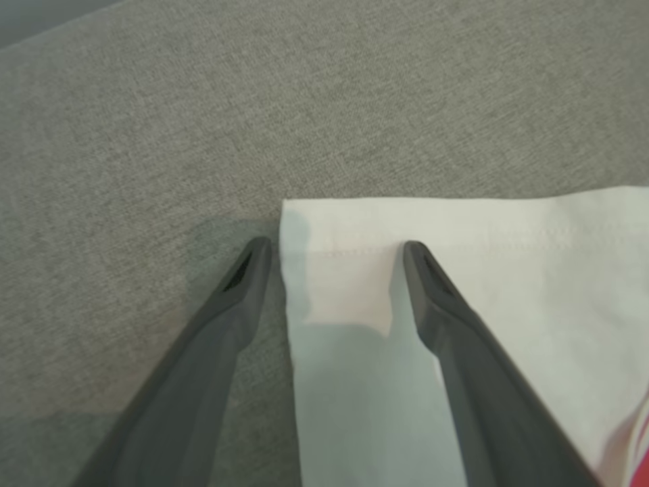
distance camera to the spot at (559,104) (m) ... 0.125
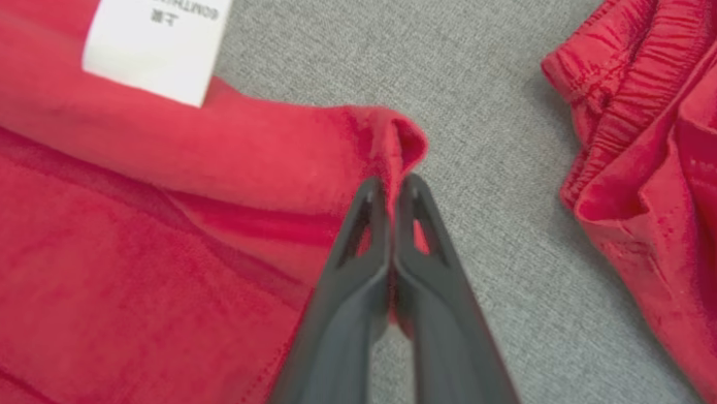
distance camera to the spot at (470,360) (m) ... 0.066
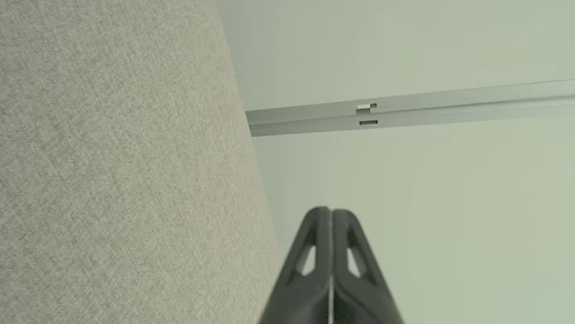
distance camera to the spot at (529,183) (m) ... 0.764
